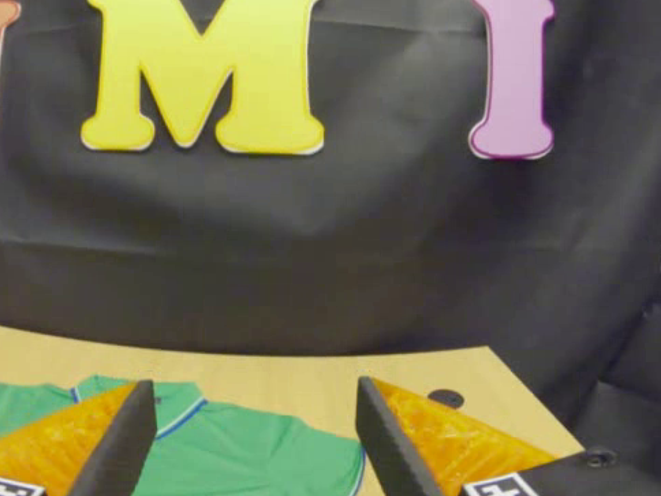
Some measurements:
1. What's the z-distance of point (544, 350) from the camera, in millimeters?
755
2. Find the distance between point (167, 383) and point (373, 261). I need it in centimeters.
35.4
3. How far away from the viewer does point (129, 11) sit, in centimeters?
49.0
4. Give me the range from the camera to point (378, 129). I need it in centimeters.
58.6
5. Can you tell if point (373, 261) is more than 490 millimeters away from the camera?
Yes
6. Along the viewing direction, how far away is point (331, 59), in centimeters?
55.3
